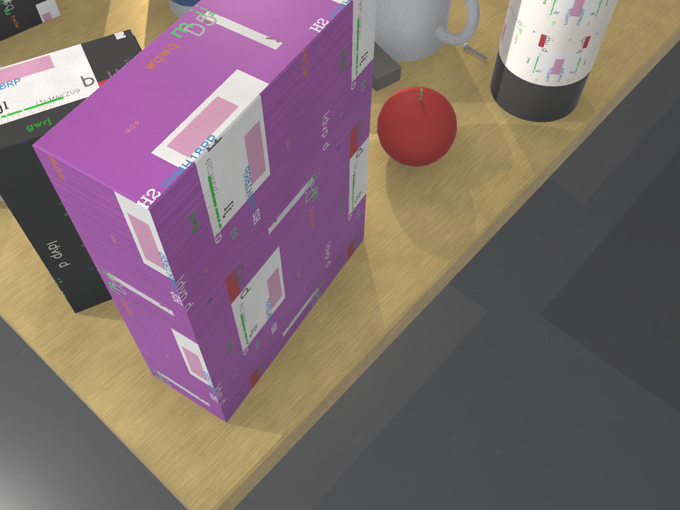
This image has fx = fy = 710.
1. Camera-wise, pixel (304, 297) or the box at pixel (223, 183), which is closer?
The box at pixel (223, 183) is closest.
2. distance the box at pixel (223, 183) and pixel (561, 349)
Looks like 44.2 inches.
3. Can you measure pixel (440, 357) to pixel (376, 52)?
31.0 inches
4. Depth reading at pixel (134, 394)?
Pixel (134, 394) sits about 18.1 inches away.
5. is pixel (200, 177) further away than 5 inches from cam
yes
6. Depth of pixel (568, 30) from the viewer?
Around 20.3 inches.
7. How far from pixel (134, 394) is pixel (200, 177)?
Around 8.9 inches.
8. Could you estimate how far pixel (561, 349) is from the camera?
51.6 inches.
